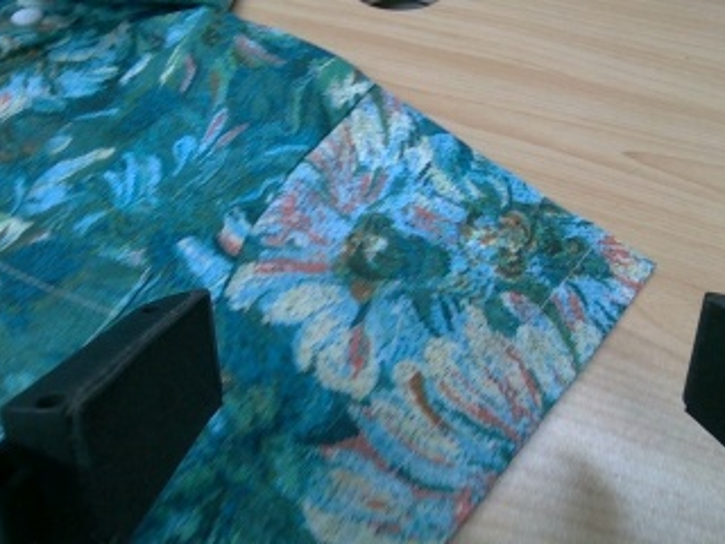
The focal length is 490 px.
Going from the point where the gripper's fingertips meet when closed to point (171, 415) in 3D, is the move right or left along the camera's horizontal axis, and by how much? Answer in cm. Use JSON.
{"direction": "left", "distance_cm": 4.7}

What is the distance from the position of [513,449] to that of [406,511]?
0.094ft

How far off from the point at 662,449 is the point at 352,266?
9.4cm

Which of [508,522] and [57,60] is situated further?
[57,60]

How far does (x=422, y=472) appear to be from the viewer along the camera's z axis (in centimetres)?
11.4

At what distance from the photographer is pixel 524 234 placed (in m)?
0.152

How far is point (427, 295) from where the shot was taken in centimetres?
14.1

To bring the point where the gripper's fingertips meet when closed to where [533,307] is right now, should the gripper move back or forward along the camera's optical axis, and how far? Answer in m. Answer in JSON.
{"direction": "forward", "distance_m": 0.025}

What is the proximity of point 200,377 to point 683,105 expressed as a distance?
205mm

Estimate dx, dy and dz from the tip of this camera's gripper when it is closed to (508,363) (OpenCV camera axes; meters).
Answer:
(0.020, 0.018, 0.016)

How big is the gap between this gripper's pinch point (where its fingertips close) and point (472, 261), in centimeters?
4.1

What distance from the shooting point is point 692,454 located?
110mm

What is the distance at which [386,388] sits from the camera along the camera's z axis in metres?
0.126

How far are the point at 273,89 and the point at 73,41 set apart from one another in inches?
4.34

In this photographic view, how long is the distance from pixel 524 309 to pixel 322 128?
93mm

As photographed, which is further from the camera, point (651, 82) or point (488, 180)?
point (651, 82)

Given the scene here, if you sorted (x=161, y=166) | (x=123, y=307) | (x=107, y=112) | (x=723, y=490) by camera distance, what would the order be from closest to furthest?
(x=723, y=490)
(x=123, y=307)
(x=161, y=166)
(x=107, y=112)

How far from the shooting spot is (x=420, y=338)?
13.4 centimetres

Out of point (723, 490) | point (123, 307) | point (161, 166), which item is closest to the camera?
point (723, 490)

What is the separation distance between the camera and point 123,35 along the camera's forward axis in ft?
0.745

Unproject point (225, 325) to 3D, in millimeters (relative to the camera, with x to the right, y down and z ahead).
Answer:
(-36, 14, 133)

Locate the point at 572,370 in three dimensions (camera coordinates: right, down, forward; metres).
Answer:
(0.055, 0.026, 0.124)

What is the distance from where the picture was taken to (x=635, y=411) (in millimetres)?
118

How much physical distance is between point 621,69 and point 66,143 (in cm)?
22.5

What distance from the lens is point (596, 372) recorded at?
0.409 feet

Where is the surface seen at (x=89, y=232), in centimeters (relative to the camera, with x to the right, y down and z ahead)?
(-8.6, -1.3, 16.4)
